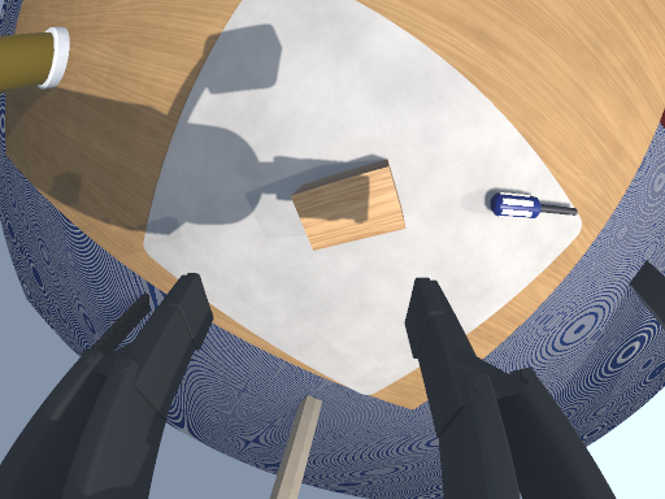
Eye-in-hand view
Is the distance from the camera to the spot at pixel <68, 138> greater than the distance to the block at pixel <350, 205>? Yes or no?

yes

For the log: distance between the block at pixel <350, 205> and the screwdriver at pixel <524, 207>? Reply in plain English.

The distance separating the block at pixel <350, 205> and the screwdriver at pixel <524, 207> is roughly 5.1 inches.

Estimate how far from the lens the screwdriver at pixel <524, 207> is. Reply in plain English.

The distance from the camera to the screwdriver at pixel <524, 207> comes out to 6.6 inches.

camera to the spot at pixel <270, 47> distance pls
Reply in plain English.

The spot at pixel <270, 47> sits 6.3 inches from the camera.

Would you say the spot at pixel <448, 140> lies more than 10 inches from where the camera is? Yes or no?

no

